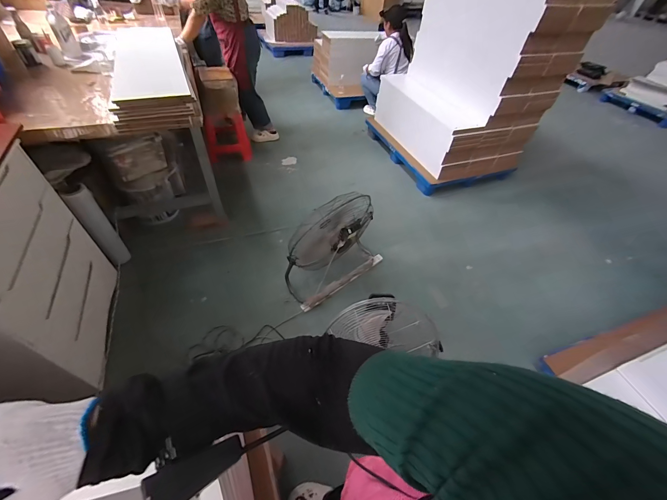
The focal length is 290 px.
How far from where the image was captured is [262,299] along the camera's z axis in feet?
5.11

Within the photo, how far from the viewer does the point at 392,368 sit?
9.60 inches

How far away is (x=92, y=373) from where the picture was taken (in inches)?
46.22

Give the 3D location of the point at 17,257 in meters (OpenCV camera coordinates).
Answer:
(-1.014, 0.026, 0.940)

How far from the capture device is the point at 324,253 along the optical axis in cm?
150.0

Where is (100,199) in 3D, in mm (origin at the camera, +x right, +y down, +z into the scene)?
(-1201, -262, 1509)

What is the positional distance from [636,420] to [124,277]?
1846 mm

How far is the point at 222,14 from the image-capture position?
68.76 inches

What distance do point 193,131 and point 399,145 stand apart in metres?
1.57

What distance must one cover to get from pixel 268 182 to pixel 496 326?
1877mm

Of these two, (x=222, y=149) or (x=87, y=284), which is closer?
(x=87, y=284)

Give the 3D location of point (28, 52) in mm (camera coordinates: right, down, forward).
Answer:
(-1435, -930, 1377)

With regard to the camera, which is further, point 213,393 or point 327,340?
point 327,340

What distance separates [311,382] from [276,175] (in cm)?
219.3

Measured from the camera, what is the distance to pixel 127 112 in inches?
43.57

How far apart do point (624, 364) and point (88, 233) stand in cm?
233.0

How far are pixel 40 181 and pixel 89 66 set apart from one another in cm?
72.7

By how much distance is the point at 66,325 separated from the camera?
1.09 m

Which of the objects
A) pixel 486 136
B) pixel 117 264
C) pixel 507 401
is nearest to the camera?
pixel 507 401

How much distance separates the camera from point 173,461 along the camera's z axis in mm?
221

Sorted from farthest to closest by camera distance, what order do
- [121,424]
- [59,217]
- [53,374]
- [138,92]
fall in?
[138,92]
[59,217]
[53,374]
[121,424]

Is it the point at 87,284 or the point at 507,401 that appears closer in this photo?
the point at 507,401

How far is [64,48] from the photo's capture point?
4.859 ft
